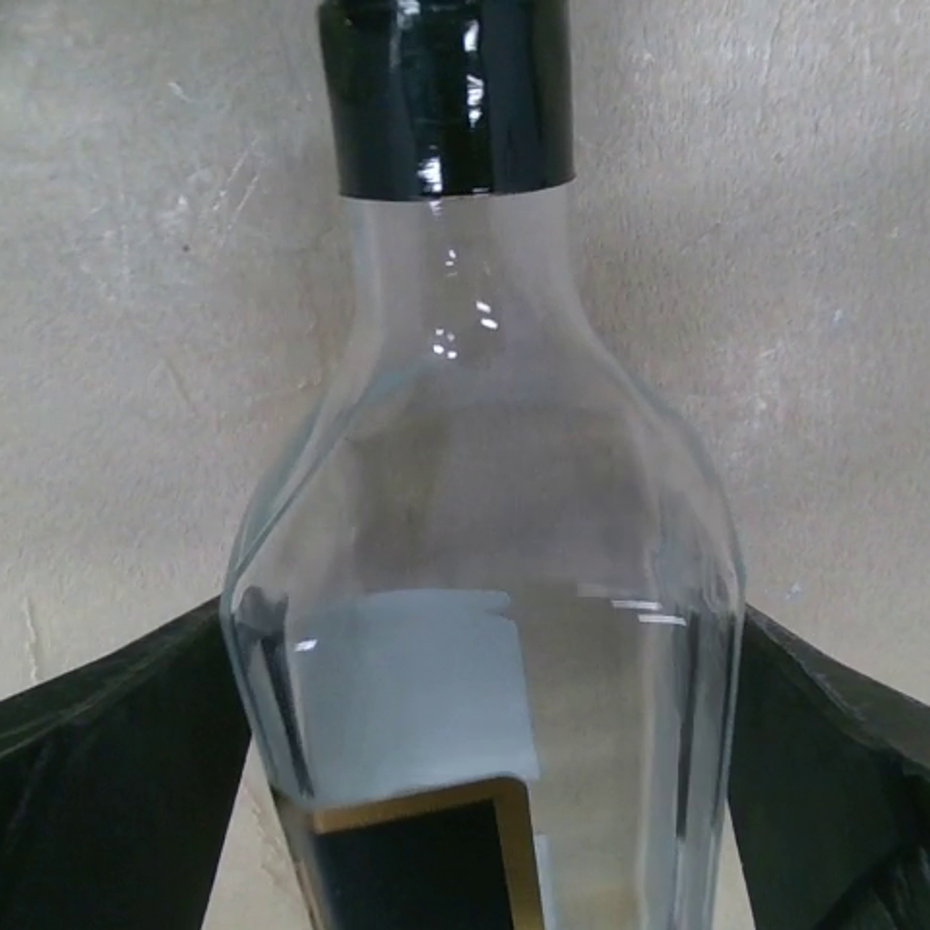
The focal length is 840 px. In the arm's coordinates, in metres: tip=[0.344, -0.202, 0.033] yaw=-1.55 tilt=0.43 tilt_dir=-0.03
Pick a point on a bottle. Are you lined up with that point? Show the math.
Bottle: at (479, 485)
Going straight down, the gripper lands at: (484, 606)
Error right in the image ~ 0.000 m
Error up in the image ~ 0.026 m
Image right, in the arm's axes = (cos(yaw), sin(yaw)) = (cos(-1.55), sin(-1.55)) = (0.021, -1.000)
Image up, in the arm's axes = (-sin(yaw), cos(yaw)) = (1.000, 0.021)
Move = error right * image right + error up * image up = 0.000 * (0.021, -1.000) + 0.026 * (1.000, 0.021) = (0.026, 0.001) m
Target = tip + move = (0.344, -0.202) + (0.026, 0.001) = (0.370, -0.201) m
Distance to move = sqrt(0.026**2 + 0.001**2) = 0.026 m
Lined up (within 0.02 m)? 0.026 >= 0.02, so no
